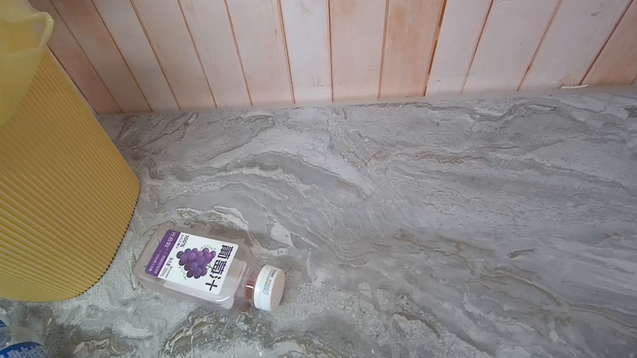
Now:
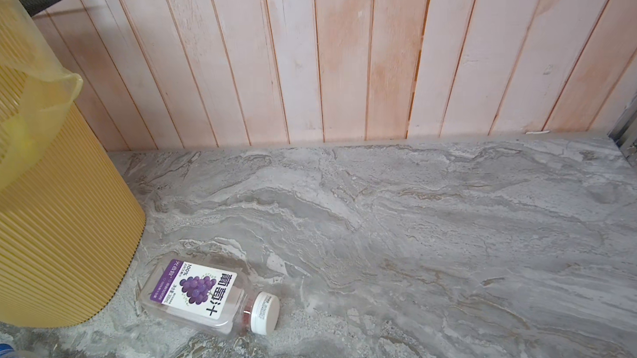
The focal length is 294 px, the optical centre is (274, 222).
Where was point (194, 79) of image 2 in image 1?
[188, 29]
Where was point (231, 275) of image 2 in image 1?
[232, 247]
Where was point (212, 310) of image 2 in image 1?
[212, 284]
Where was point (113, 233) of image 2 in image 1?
[103, 201]
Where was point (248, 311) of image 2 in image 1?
[250, 285]
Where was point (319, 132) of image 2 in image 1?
[327, 89]
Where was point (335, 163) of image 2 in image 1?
[345, 124]
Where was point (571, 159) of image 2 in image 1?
[615, 117]
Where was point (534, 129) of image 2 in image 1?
[570, 83]
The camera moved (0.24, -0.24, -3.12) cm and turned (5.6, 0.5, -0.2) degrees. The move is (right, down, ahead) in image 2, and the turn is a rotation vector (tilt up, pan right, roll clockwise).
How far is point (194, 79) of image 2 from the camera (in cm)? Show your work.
Match in image 1: (188, 29)
Lens distortion: small, but non-square pixels can throw off triangulation
Depth by eye ~ 50.0 cm
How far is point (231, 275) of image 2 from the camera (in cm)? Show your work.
Match in image 1: (232, 247)
Lens distortion: small
With the camera's turn undone = (232, 247) rotated by (-5.6, -0.5, 0.2) degrees = (229, 276)
Disparity in x = 229 - 231 = -2 px, too small to triangulate
Depth by eye ~ 32.6 cm
